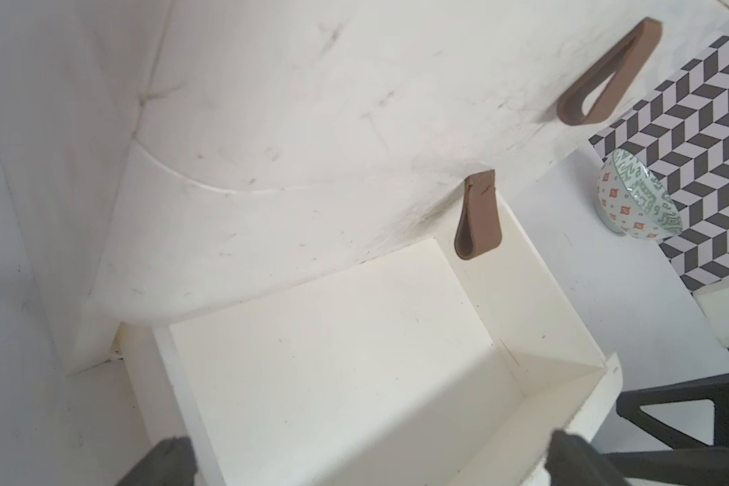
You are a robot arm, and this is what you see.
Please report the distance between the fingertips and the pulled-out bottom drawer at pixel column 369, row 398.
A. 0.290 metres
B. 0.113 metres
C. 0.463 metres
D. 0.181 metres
D
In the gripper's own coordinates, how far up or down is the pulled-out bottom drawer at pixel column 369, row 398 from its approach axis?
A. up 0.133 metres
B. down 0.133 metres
B
